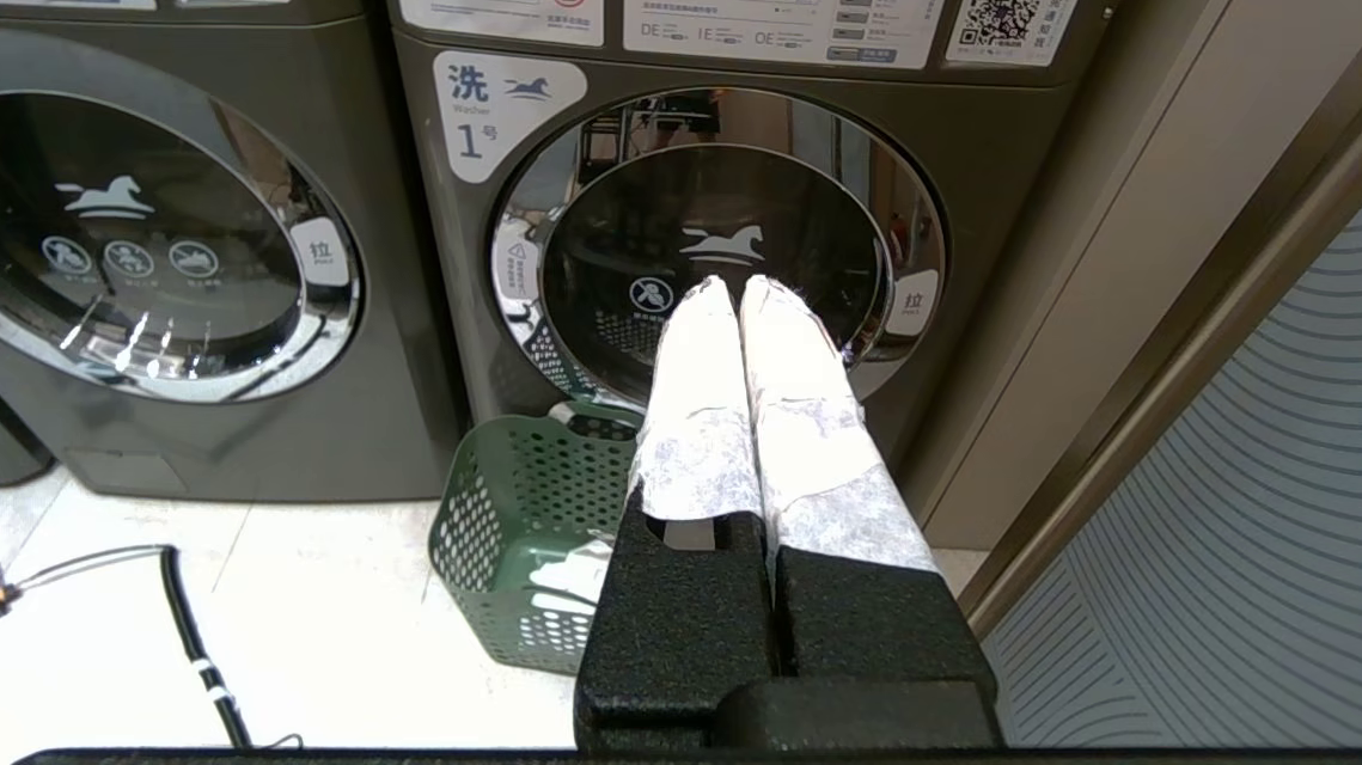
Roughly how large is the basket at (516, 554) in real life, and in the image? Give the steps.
Actual size ~ 36.4 cm
Endpoints: (489, 654), (557, 407)
Size in the image = sqrt((557 - 489)**2 + (654 - 407)**2) = 256 px
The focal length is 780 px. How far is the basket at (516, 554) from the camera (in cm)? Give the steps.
Depth = focal length * actual size / size in the image = 780 * 36.4 / 256 = 110.9 cm
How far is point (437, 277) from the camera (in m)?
1.020
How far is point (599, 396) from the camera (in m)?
1.049
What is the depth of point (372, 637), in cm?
118.0
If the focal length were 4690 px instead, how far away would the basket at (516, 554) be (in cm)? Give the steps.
Depth = focal length * actual size / size in the image = 4690 * 36.4 / 256 = 666.9 cm
